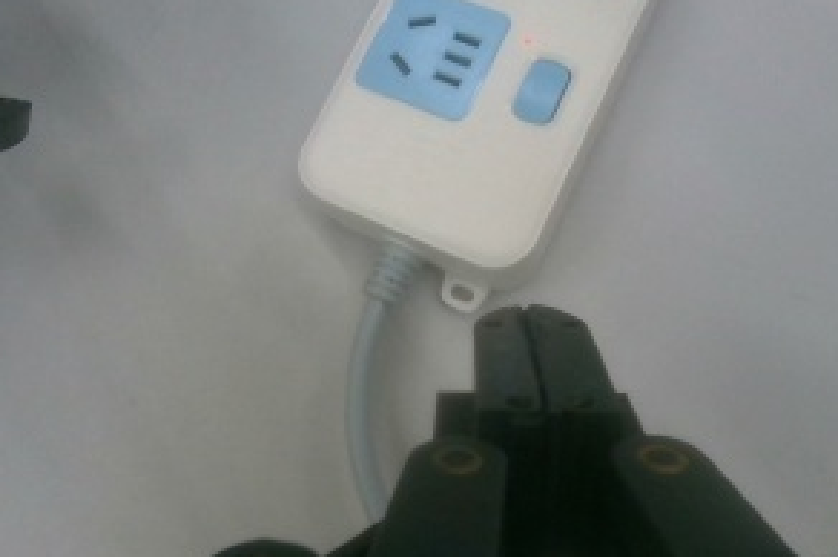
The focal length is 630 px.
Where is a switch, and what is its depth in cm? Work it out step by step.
Position in the image: (549, 78)
Opposite edges: (528, 119), (556, 63)
Size in pixels = sqrt((556 - 528)^2 + (119 - 63)^2) = 63 px
Actual size ≈ 1.7 cm
Distance from the camera = focal length * actual size / size in pixels = 630 * 1.7 / 63 = 17.0 cm
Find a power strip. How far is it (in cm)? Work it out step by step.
Position in the image: (446, 144)
Opposite edges: (356, 46), (584, 149)
Size in pixels = sqrt((584 - 356)^2 + (149 - 46)^2) = 250 px
Actual size ≈ 7.0 cm
Distance from the camera = focal length * actual size / size in pixels = 630 * 7.0 / 250 = 17.6 cm
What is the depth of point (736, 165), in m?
0.19
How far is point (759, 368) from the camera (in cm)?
17.7
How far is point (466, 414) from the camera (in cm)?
8.9
